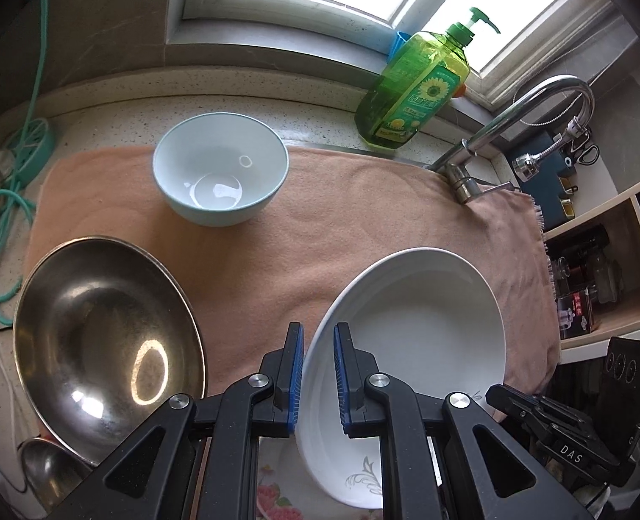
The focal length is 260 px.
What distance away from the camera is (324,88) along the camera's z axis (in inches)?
13.62

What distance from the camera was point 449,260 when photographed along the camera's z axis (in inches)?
6.14

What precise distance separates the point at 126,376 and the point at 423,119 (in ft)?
1.528

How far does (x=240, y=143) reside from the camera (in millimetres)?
213

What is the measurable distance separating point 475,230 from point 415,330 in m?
0.296

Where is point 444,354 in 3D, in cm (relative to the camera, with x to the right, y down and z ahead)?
(9.5, 7.2, 17.2)

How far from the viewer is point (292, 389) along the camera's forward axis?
7.6cm

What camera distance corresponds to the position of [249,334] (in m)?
0.201

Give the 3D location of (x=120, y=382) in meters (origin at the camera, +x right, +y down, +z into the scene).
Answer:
(-0.143, 0.088, 0.130)

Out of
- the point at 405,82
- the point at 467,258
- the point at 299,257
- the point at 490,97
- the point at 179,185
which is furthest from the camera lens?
the point at 490,97

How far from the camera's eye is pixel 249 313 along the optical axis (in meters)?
0.207

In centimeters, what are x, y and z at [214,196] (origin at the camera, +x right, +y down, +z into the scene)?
(-9.4, -5.7, 21.4)

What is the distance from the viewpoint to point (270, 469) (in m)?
0.152

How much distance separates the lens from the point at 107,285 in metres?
0.133

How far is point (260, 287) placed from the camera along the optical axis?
0.218 metres

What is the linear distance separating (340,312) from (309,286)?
0.347 ft

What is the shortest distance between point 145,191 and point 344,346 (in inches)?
8.99

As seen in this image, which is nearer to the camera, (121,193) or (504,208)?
(121,193)

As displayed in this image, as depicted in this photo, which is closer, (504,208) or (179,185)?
(179,185)

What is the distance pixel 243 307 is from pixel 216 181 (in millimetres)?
115

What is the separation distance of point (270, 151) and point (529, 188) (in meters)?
0.685

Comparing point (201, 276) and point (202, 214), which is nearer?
point (202, 214)

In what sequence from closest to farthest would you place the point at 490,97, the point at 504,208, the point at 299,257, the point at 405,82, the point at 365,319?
the point at 365,319 → the point at 299,257 → the point at 405,82 → the point at 504,208 → the point at 490,97
